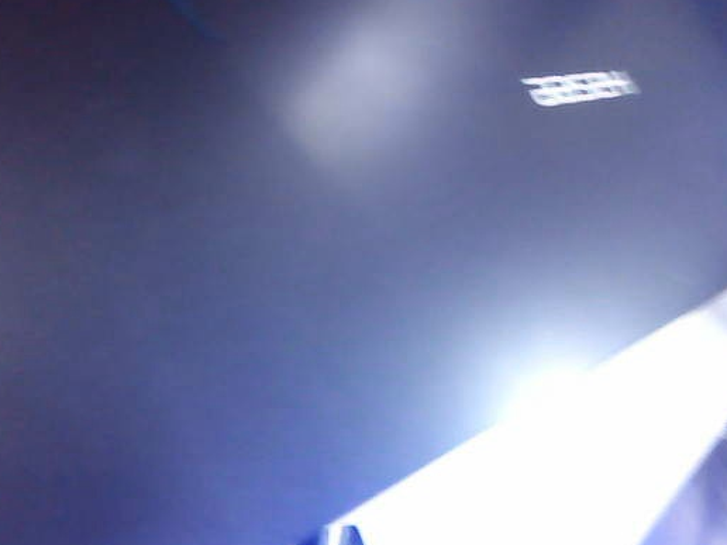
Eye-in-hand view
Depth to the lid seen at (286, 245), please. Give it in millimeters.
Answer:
116 mm
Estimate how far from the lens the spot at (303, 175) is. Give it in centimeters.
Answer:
12.6 cm
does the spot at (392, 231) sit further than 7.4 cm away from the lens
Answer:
Yep
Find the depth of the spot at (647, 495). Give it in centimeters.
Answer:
23.4 cm
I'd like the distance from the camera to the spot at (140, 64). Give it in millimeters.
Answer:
122 mm
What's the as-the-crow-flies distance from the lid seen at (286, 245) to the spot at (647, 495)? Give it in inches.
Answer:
7.5 in
